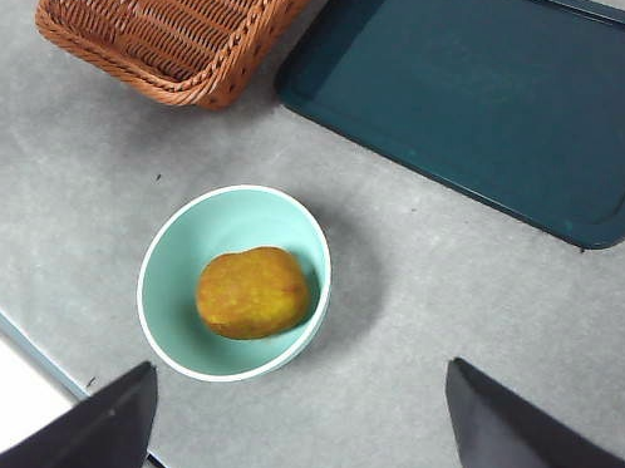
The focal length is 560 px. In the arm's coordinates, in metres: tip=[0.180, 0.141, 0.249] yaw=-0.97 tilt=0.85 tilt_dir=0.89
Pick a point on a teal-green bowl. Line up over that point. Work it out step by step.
Teal-green bowl: at (234, 218)
Going straight down, the gripper lands at: (419, 459)
Error right in the image ≈ -0.106 m
Error up in the image ≈ 0.148 m
Image right, in the arm's axes = (cos(yaw), sin(yaw)) = (cos(-0.97), sin(-0.97)) = (0.565, -0.825)
Image up, in the arm's axes = (-sin(yaw), cos(yaw)) = (0.825, 0.565)
Move = error right × image right + error up × image up = -0.106 × (0.565, -0.825) + 0.148 × (0.825, 0.565) = (0.062, 0.171) m
New position = tip + move = (0.180, 0.141) + (0.062, 0.171) = (0.242, 0.312) m
Distance to move = √(0.062² + 0.171²) = 0.182 m
Lined up before the move (within 0.02 m)? 0.182 ≥ 0.02, so no
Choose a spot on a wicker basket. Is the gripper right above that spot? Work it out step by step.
Wicker basket: at (178, 19)
Going straight down, the gripper lands at: (419, 459)
Error right in the image ≈ -0.172 m
Error up in the image ≈ 0.350 m
Image right, in the arm's axes = (cos(yaw), sin(yaw)) = (cos(-0.97), sin(-0.97)) = (0.565, -0.825)
Image up, in the arm's axes = (-sin(yaw), cos(yaw)) = (0.825, 0.565)
Move = error right × image right + error up × image up = -0.172 × (0.565, -0.825) + 0.350 × (0.825, 0.565) = (0.192, 0.340) m
New position = tip + move = (0.180, 0.141) + (0.192, 0.340) = (0.372, 0.481) m
Distance to move = √(0.192² + 0.340²) = 0.390 m
Lined up (within 0.02 m)? 0.390 ≥ 0.02, so no
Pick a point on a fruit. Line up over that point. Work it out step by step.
Fruit: at (254, 295)
Going straight down, the gripper lands at: (419, 459)
Error right in the image ≈ -0.085 m
Error up in the image ≈ 0.088 m
Image right, in the arm's axes = (cos(yaw), sin(yaw)) = (cos(-0.97), sin(-0.97)) = (0.565, -0.825)
Image up, in the arm's axes = (-sin(yaw), cos(yaw)) = (0.825, 0.565)
Move = error right × image right + error up × image up = -0.085 × (0.565, -0.825) + 0.088 × (0.825, 0.565) = (0.025, 0.120) m
New position = tip + move = (0.180, 0.141) + (0.025, 0.120) = (0.205, 0.261) m
Distance to move = √(0.025² + 0.120²) = 0.123 m
Lined up before the move (within 0.02 m)? 0.123 ≥ 0.02, so no
